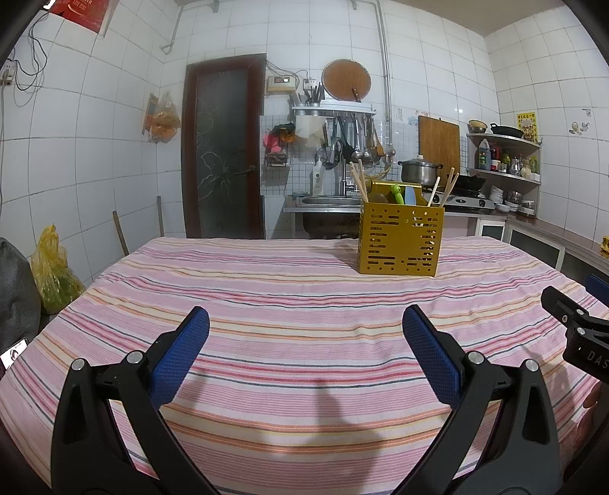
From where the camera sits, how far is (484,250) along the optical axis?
0.493 m

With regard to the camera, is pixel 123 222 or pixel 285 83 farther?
pixel 285 83

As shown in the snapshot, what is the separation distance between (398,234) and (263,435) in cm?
36.0

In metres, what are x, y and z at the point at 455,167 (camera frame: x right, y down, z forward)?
(1.277, -0.637, 1.621)

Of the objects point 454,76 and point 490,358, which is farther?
point 454,76

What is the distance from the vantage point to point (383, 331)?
25.5cm

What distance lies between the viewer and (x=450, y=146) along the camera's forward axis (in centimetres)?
157.5

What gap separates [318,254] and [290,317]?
0.728ft

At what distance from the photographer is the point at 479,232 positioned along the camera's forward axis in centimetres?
121.4

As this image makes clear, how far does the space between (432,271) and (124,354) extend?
495 mm

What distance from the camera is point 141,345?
0.202 m

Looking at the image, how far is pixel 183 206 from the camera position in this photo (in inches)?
65.87

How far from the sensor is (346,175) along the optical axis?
158.2 cm

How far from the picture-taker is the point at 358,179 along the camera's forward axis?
361 millimetres

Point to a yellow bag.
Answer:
[53, 274]

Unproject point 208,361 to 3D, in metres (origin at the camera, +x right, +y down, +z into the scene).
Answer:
(-0.096, 0.119, 0.200)

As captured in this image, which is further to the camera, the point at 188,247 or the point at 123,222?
the point at 123,222

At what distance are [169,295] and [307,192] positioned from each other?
144.5 centimetres
